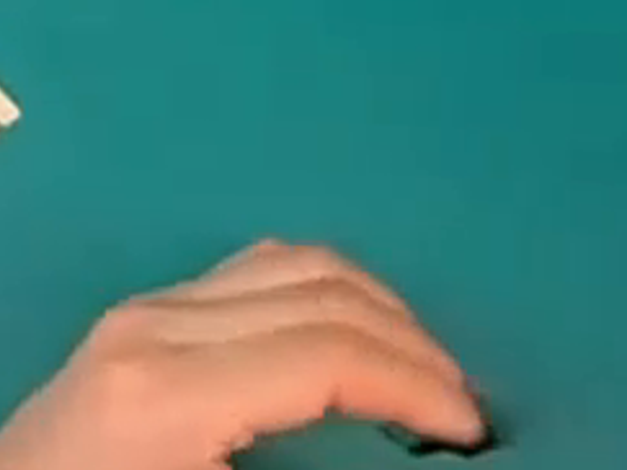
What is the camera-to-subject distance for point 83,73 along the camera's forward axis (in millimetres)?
479

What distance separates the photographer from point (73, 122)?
1.571 feet

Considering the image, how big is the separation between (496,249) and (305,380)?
140 millimetres

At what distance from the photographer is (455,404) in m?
0.396

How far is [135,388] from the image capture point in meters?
0.377

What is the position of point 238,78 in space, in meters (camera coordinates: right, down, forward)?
(-0.019, -0.040, 0.492)

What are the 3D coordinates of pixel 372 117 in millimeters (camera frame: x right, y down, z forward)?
(16, -31, 505)

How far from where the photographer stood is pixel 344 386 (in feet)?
1.260

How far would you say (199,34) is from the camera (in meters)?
0.491

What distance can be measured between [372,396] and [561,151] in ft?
0.480

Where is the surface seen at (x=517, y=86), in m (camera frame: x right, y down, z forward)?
(0.054, -0.039, 0.508)

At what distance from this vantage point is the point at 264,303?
15.71 inches

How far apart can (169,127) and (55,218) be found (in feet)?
0.124

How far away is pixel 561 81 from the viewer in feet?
1.666

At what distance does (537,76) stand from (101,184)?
0.392 ft

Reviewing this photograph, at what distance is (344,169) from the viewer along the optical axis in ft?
1.639
